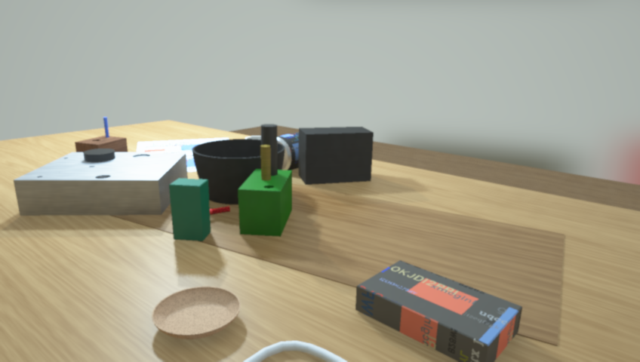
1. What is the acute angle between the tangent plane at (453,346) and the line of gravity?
0°
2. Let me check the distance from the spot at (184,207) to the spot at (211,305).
6 inches
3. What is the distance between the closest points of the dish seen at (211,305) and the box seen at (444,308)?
4 inches
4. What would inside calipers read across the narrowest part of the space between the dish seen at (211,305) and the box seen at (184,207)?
5 inches
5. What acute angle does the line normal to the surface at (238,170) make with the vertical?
81°
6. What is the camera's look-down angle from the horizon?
17°
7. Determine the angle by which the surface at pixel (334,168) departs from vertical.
0°
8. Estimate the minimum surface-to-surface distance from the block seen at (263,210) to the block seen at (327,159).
5 inches
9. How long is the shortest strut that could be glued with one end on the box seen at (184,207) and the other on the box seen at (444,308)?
8 inches
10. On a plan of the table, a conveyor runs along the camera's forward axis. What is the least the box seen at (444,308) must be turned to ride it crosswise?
43°
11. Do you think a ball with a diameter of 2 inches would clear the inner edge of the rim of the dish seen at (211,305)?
yes
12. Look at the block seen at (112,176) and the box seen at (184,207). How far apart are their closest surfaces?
3 inches
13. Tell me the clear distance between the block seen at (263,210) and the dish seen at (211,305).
6 inches
